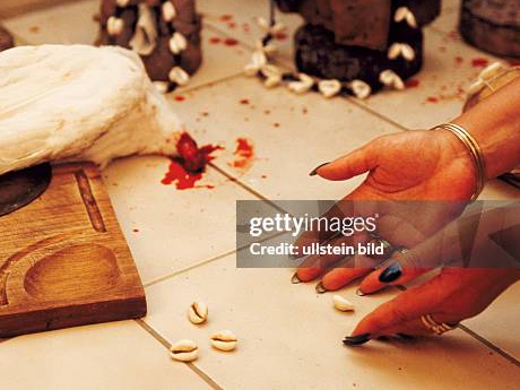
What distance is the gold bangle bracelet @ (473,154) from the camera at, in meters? about 1.205 meters
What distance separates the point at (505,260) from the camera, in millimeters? about 1099 millimeters
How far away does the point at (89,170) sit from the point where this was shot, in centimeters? about 134.6 centimeters
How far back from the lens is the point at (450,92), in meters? about 1.570 meters
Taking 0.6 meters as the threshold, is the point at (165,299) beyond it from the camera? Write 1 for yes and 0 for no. 1
